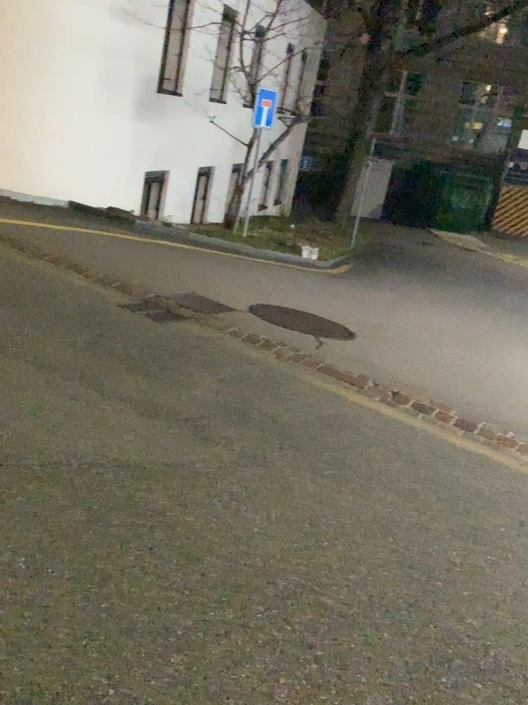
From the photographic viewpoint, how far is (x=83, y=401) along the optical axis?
13.1ft

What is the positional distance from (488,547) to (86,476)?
1839 mm

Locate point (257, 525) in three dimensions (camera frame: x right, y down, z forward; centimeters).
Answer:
(-3, 73, 321)

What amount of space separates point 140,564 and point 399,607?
3.22 ft

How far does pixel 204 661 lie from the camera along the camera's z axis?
2370 mm

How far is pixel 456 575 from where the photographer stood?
3.21m

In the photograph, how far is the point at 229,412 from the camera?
4.33 m

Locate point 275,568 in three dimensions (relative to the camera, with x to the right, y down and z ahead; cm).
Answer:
(4, 83, 294)

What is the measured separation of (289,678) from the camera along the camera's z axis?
240 centimetres

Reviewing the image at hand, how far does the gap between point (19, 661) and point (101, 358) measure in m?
2.62

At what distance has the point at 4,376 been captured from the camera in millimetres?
4026

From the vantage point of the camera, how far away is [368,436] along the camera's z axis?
4521 millimetres

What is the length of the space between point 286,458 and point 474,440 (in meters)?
1.54

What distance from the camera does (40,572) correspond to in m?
2.57

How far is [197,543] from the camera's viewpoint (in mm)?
2976

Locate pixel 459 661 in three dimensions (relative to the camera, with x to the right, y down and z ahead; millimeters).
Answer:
(674, 1060, 2679)
